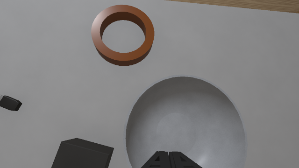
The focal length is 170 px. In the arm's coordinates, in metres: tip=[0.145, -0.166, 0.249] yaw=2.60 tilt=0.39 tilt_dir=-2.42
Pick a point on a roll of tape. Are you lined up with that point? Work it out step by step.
Roll of tape: pixel (120, 15)
Going straight down, the gripper lands at: (144, 136)
Gap right in the image ≈ -0.048 m
Gap up in the image ≈ 0.204 m
Image right, in the arm's axes = (cos(yaw), sin(yaw)) = (cos(2.60), sin(2.60)) = (-0.857, 0.516)
Image up, in the arm's axes = (-sin(yaw), cos(yaw)) = (-0.516, -0.857)
Move = gap right × image right + gap up × image up = -0.048 × (-0.857, 0.516) + 0.204 × (-0.516, -0.857) = (-0.064, -0.200) m
New position = tip + move = (0.145, -0.166) + (-0.064, -0.200) = (0.081, -0.366) m
Length of the move = √((-0.064)² + (-0.200)²) = 0.210 m
Lined up (within 0.02 m)? 0.210 ≥ 0.02, so no
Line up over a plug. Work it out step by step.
Plug: pixel (10, 103)
Going straight down, the gripper lands at: (144, 136)
Gap right in the image ≈ -0.197 m
Gap up in the image ≈ 0.045 m
Image right, in the arm's axes = (cos(yaw), sin(yaw)) = (cos(2.60), sin(2.60)) = (-0.857, 0.516)
Image up, in the arm's axes = (-sin(yaw), cos(yaw)) = (-0.516, -0.857)
Move = gap right × image right + gap up × image up = -0.197 × (-0.857, 0.516) + 0.045 × (-0.516, -0.857) = (0.146, -0.140) m
New position = tip + move = (0.145, -0.166) + (0.146, -0.140) = (0.291, -0.306) m
Length of the move = √(0.146² + (-0.140)²) = 0.202 m
Lined up already (within 0.02 m)? 0.202 ≥ 0.02, so no
